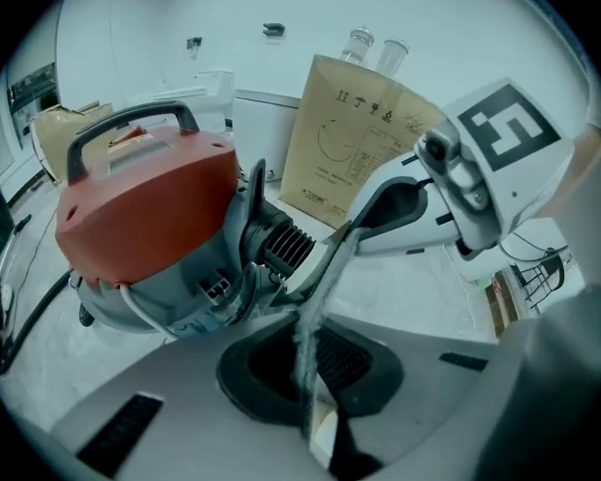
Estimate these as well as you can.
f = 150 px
**Question:** Distance from camera: which is greater, point (313, 103) or point (235, 234)?
**Answer:** point (313, 103)

**Question:** I'd like to know which is nearer the camera: point (410, 292) or point (228, 124).
**Answer:** point (410, 292)

**Question:** Say which is more distant from the camera: point (425, 225) or point (268, 113).
**Answer:** point (268, 113)

**Question:** Point (323, 237) is how far from the camera, in millimeters?
**Answer:** roughly 690 millimetres

**Question:** How far is point (228, 124) located from point (323, 237), in millimeters?
**Answer:** roughly 1768 millimetres

